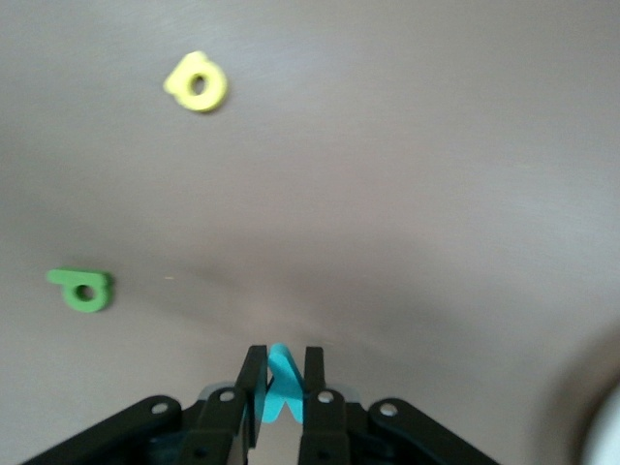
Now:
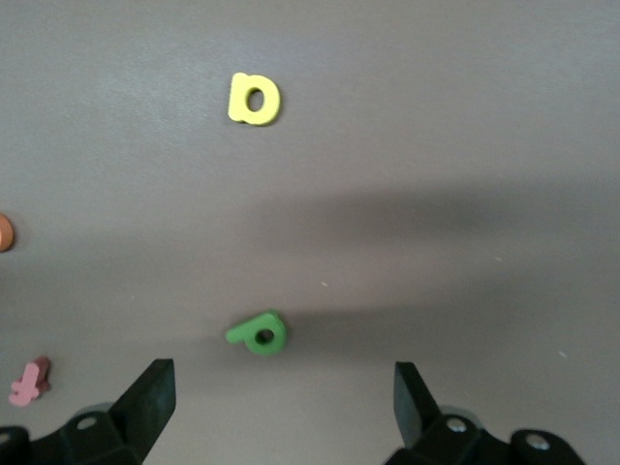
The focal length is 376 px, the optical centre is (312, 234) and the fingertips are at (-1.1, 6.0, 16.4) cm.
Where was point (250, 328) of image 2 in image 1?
[74, 278]
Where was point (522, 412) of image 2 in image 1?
out of view
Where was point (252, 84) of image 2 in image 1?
[202, 70]
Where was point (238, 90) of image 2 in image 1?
[185, 70]
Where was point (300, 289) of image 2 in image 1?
[144, 269]
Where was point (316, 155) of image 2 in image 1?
[225, 164]
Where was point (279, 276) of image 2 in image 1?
[131, 248]
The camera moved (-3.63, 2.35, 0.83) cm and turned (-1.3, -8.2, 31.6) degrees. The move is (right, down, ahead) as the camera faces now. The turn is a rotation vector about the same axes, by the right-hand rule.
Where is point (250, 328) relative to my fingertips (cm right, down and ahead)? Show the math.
Match in image 1: (74, 278)
Lens distortion: small
With the camera's turn undone = (74, 278) rotated by (1.3, 8.2, -31.6) degrees = (193, 363)
Disparity in x = 193 - 250 = -57 px
Pixels from centre = 193 - 312 = -119 px
Depth = (focal length * move right - pixels from centre * move ahead) / disparity = (376 * (-3.63) - (-119) * 0.83) / (-57) = (-1364.88 - (-98.77)) / (-57) = -1266.11 / (-57) = 22.2 cm
Right of the camera = (x - centre x) * depth / focal length = (250 - 312) * 22.2 / 376 = -3.7 cm
Down from the camera = (y - centre y) * depth / focal length = (328 - 234) * 22.2 / 376 = 5.5 cm
From the fingertips = (right, down, depth) - fingertips = (-3.7, 5.5, 22.2) - (-1.1, 6.0, 16.4) = (-2.6, -0.5, 5.8) cm
Between the fingers? no
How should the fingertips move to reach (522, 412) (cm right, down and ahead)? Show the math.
Match in image 1: out of view, so can't triangulate
Depth by eye: about 23.3 cm
Right of the camera: about 13.2 cm
Down from the camera: about 11.2 cm
From the fingertips = (right, down, depth) - fingertips = (13.2, 11.2, 23.3) - (-1.1, 6.0, 16.4) = (14.3, 5.2, 6.9) cm
Between the fingers? no
